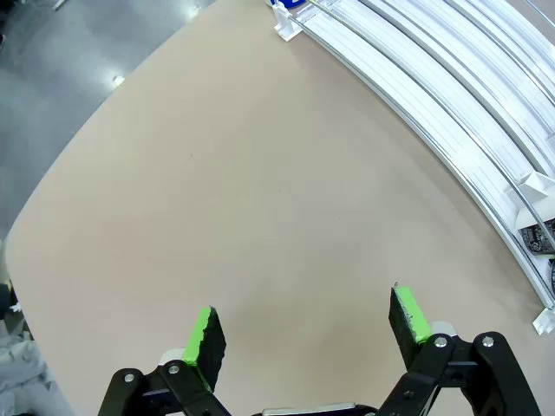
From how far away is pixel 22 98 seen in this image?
163.9 centimetres

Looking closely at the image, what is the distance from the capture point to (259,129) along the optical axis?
0.27 m

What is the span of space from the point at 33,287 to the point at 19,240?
0.07 metres

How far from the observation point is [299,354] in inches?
9.32

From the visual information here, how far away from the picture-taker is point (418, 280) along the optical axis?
8.85 inches

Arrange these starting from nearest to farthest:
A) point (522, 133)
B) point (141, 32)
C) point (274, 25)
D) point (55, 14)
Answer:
point (522, 133)
point (274, 25)
point (141, 32)
point (55, 14)

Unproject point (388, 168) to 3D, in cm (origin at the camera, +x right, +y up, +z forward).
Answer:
(9.0, 3.4, 23.9)

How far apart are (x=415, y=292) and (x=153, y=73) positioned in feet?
1.09

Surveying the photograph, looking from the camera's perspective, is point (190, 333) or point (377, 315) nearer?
point (377, 315)

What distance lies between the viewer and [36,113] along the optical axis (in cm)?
156.0

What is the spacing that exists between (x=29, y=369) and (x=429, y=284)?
1.96 m

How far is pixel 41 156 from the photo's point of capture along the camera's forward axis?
4.893 feet

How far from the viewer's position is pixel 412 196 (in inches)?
9.18

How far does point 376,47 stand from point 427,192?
136mm

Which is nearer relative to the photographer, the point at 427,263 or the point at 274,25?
the point at 427,263

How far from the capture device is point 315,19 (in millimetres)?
264

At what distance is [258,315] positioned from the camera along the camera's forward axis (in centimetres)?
24.8

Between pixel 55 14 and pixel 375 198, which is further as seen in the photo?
pixel 55 14

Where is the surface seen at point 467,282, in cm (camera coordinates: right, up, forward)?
(15.3, -5.8, 21.6)

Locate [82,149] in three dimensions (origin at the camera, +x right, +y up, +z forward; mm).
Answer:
(-224, 71, 310)

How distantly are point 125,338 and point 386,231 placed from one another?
26.4cm

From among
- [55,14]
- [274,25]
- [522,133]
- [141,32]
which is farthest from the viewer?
[55,14]

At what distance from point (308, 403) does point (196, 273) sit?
0.15m
